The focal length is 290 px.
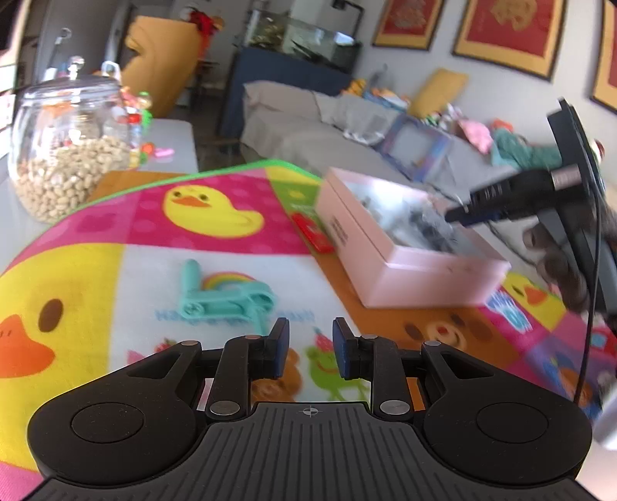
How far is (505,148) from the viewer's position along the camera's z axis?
911mm

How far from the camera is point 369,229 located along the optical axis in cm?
27.0

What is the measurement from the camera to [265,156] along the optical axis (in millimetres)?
1416

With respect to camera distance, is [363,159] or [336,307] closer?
[336,307]

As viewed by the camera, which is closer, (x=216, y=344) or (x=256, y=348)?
(x=256, y=348)

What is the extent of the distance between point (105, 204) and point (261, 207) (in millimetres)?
202

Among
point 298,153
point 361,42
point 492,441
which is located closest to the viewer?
point 492,441

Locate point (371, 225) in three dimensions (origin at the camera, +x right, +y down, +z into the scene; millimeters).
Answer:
(58, -28, 269)

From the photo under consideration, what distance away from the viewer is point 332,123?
1.944 m

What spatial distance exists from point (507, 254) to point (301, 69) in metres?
1.964

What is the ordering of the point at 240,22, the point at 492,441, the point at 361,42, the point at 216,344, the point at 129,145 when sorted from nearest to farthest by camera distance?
the point at 492,441
the point at 216,344
the point at 129,145
the point at 361,42
the point at 240,22

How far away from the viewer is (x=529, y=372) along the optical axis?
0.789ft

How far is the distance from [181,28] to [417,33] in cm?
156.6

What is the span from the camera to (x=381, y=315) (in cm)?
26.1

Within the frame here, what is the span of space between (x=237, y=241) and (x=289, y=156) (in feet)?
3.192

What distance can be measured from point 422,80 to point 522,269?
1426mm

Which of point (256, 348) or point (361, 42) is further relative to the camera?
point (361, 42)

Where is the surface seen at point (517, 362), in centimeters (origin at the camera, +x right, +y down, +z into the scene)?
(23.9, 12.3, 25.1)

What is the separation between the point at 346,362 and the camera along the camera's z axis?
0.325ft

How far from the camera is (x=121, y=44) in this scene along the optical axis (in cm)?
301.9

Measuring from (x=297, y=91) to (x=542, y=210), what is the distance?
204.7cm

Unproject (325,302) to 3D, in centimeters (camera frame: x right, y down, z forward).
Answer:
(1.4, 4.2, 25.6)

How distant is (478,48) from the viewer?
1.093 m
